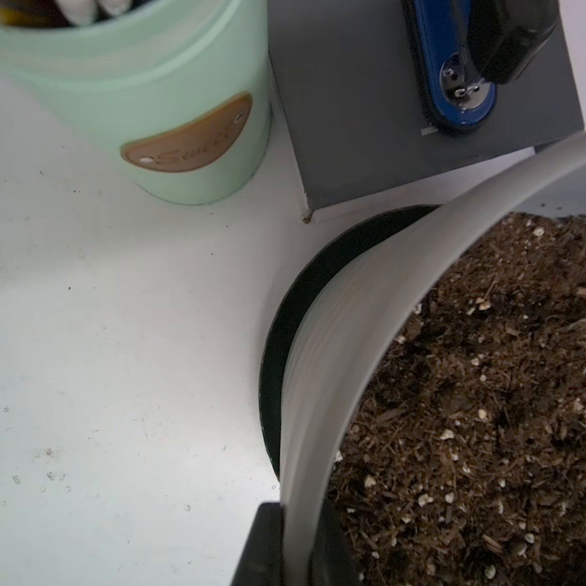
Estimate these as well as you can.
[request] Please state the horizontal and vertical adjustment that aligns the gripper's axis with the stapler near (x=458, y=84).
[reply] 86mm to the right, 106mm up
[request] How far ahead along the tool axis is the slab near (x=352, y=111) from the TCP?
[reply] around 163mm
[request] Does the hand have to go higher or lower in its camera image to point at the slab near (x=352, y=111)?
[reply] up
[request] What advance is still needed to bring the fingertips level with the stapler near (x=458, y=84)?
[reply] around 162mm
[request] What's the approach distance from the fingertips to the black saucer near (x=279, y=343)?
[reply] around 145mm
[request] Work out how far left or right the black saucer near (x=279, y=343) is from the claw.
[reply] 12mm to the left
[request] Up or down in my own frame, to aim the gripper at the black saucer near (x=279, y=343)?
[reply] down
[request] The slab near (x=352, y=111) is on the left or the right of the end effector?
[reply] right
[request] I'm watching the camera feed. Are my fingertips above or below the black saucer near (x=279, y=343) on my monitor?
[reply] below
